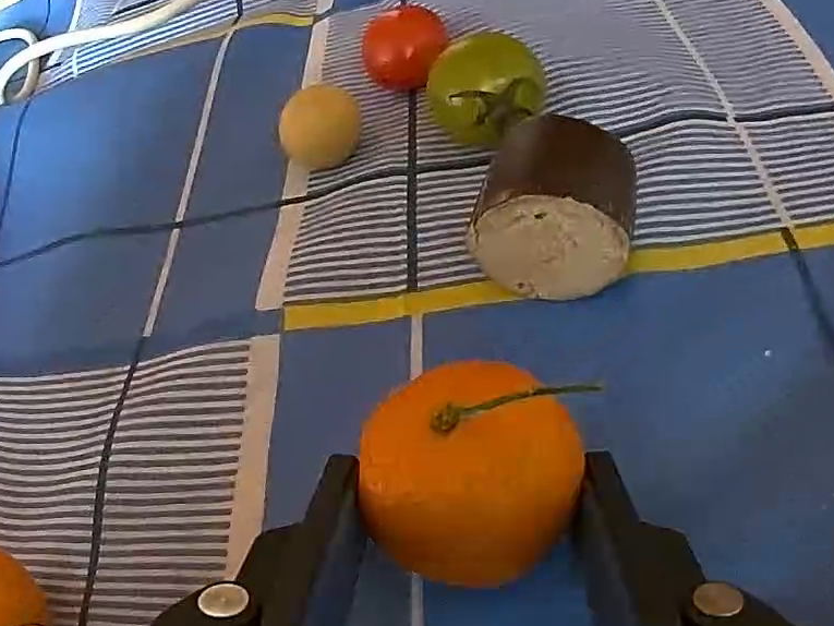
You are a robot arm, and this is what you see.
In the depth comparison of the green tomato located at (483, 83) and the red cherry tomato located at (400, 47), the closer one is the green tomato.
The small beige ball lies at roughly 7 in from the camera.
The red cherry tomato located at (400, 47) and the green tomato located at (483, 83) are 2 in apart.
